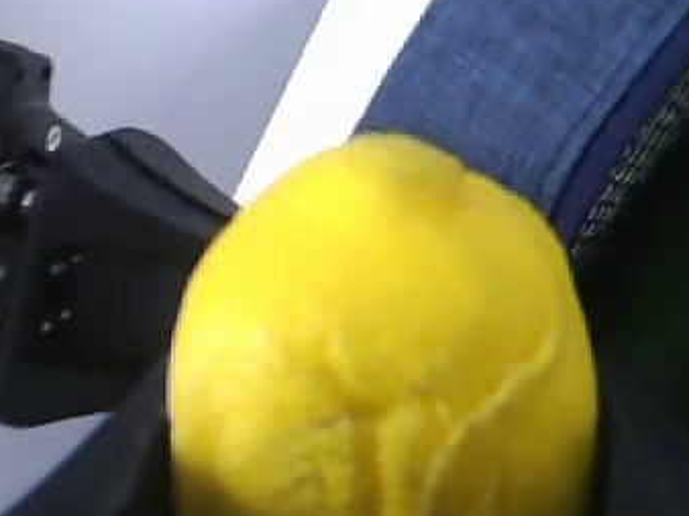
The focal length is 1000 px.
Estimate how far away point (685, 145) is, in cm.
28.3
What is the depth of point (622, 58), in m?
0.165
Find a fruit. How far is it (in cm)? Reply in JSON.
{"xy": [384, 429], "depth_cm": 8.9}
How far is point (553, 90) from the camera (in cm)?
17.3
